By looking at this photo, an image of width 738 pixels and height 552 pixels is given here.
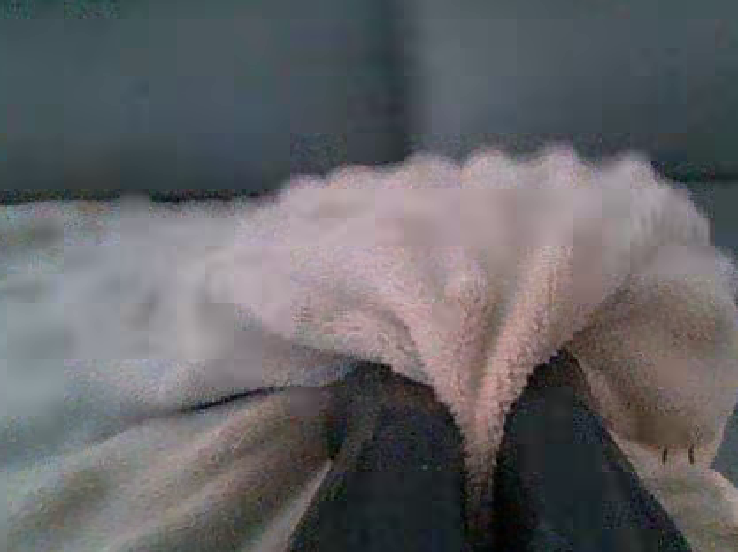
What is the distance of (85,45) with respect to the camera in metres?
0.895

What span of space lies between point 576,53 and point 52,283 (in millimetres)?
807

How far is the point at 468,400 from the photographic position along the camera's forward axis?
0.076 meters

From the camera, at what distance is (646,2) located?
84.1cm

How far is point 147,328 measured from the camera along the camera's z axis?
12.5 cm

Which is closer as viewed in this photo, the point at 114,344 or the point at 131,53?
the point at 114,344

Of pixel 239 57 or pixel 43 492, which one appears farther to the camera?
pixel 239 57

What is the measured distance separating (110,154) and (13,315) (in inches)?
31.98

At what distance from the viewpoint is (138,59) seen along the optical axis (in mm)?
889

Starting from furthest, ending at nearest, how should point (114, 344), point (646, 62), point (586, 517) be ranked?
point (646, 62), point (114, 344), point (586, 517)

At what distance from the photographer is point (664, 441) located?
111 mm

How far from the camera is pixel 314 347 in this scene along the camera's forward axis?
9.6 centimetres

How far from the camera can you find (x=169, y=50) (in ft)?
2.902

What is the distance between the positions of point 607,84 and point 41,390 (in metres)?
0.845

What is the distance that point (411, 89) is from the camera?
87.8 centimetres

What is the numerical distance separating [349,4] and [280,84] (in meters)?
0.124

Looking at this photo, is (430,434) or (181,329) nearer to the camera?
(430,434)

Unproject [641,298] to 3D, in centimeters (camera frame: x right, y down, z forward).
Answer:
(4.0, 0.3, 10.4)

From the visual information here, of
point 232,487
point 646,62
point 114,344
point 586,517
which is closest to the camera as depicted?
point 586,517

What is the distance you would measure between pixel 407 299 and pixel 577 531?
0.035 metres

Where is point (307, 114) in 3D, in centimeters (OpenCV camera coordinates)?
(-7.4, -19.5, 88.4)

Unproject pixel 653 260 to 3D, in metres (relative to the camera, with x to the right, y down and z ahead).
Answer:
(0.044, -0.002, 0.108)
